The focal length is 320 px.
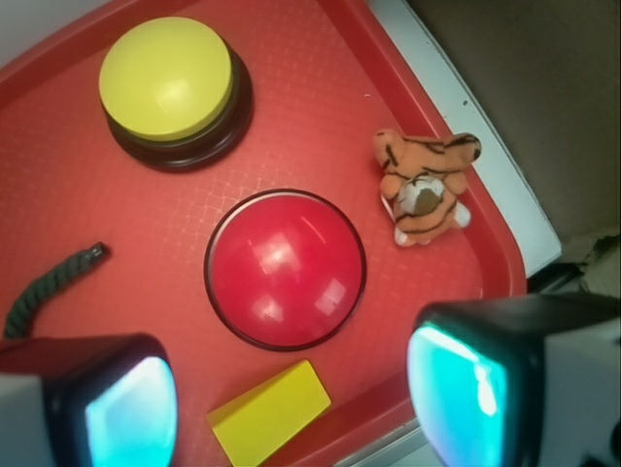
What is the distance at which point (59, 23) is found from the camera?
18.1cm

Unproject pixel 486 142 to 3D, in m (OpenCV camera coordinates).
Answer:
(0.124, -0.062, 0.202)

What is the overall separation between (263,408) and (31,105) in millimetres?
234

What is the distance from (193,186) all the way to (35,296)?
10.7 centimetres

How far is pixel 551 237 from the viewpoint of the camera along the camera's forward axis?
198 mm

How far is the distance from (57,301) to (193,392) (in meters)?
0.095

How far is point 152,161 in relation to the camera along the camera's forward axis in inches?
6.89

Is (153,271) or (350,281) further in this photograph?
(153,271)

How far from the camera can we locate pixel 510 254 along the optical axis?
0.171 metres

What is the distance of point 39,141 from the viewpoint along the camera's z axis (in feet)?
0.617

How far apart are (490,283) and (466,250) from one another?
0.023 metres

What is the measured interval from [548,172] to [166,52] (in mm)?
230

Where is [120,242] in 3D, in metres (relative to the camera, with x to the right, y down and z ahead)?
(-0.101, 0.003, 0.182)

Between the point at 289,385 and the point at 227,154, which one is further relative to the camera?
the point at 227,154

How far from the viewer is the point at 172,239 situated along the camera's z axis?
0.601ft

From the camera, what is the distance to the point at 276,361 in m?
0.178

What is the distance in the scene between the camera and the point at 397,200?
0.553 ft

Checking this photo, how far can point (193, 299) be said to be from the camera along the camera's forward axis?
180 millimetres

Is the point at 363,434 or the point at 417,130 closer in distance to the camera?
the point at 363,434

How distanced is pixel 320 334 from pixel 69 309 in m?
0.145

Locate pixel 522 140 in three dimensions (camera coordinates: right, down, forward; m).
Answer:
(0.142, -0.061, 0.190)
